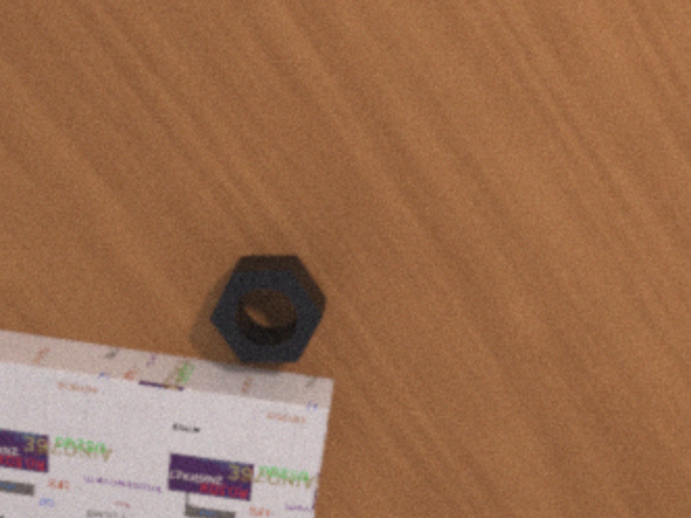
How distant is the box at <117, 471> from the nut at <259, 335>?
Roughly 80 mm.
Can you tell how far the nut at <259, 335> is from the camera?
Maybe 417 mm.
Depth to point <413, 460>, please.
Roughly 443 mm.
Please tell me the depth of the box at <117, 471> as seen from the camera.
Around 419 mm.
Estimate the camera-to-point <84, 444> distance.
Depth: 416 mm.
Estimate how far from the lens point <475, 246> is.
Its depth is about 411 mm.
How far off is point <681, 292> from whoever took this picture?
411 mm, roughly.
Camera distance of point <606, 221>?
Approximately 404 mm.
